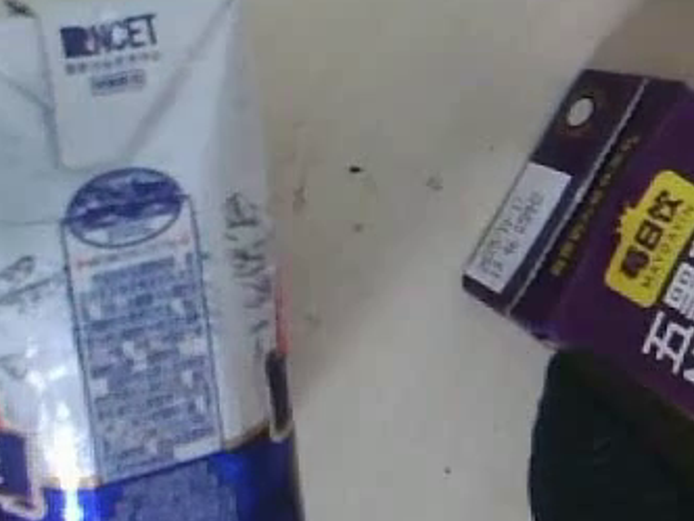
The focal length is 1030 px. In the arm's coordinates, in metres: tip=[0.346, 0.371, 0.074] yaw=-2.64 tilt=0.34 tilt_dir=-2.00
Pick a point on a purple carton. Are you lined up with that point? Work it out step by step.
Purple carton: at (655, 239)
Where the gripper would land: (174, 353)
Error right in the image ~ 0.092 m
Error up in the image ~ 0.007 m
Image right, in the arm's axes = (cos(yaw), sin(yaw)) = (cos(-2.64), sin(-2.64)) = (-0.877, -0.481)
Image up, in the arm's axes = (-sin(yaw), cos(yaw)) = (0.481, -0.877)
Move = error right * image right + error up * image up = 0.092 * (-0.877, -0.481) + 0.007 * (0.481, -0.877) = (-0.077, -0.050) m
Goal = tip + move = (0.346, 0.371) + (-0.077, -0.050) = (0.269, 0.321) m
Distance to move = sqrt((-0.077)**2 + (-0.050)**2) = 0.092 m
Lined up (within 0.02 m)? 0.092 >= 0.02, so no
